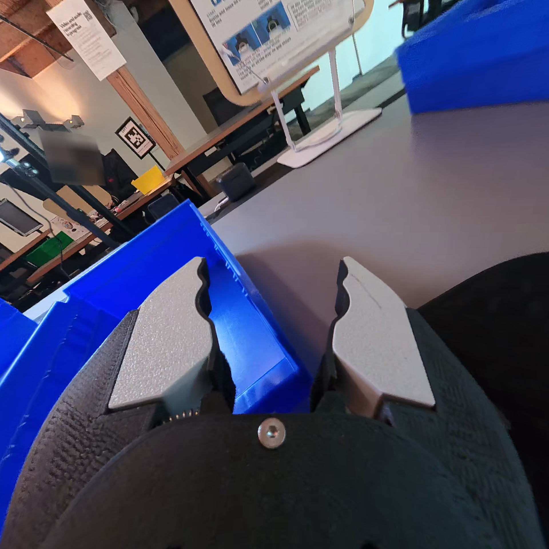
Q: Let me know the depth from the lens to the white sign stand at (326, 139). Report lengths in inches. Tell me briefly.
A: Approximately 20.7 in.
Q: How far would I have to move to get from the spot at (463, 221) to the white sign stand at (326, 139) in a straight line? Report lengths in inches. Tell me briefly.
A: My estimate is 16.3 in.
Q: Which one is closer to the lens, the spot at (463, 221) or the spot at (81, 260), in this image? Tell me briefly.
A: The spot at (463, 221).
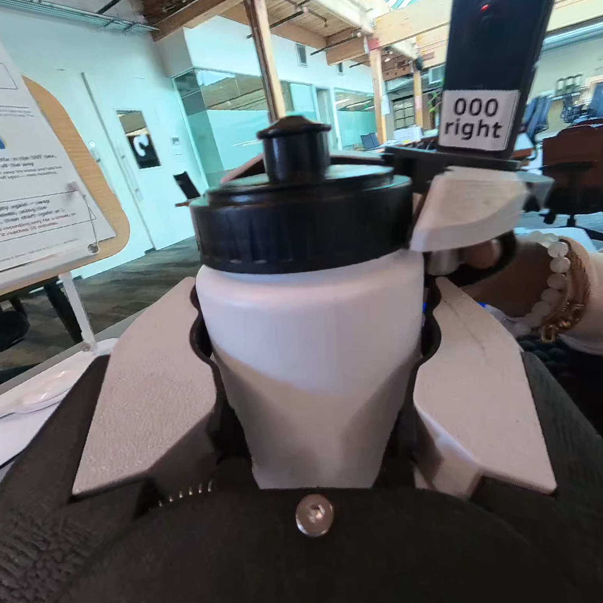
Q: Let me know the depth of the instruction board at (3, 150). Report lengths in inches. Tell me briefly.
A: Approximately 14.7 in.
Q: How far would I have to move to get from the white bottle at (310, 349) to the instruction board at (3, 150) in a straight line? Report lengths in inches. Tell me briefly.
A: My estimate is 19.1 in.
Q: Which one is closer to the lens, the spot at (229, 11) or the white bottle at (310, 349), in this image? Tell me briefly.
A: The white bottle at (310, 349).
